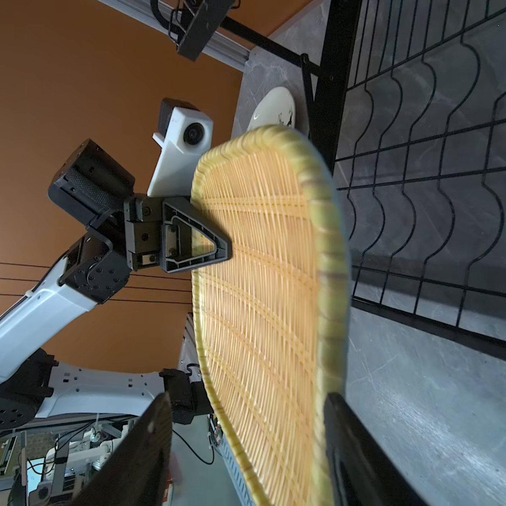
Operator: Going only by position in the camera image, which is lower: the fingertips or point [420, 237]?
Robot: The fingertips
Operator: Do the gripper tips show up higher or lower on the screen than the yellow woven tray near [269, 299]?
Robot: Lower
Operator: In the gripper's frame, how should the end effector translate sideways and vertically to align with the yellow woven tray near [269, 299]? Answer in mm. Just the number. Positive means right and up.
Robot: (12, -21)
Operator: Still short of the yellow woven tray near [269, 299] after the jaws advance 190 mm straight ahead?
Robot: No
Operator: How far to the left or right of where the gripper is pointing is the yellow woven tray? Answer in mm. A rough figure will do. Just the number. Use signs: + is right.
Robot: 12
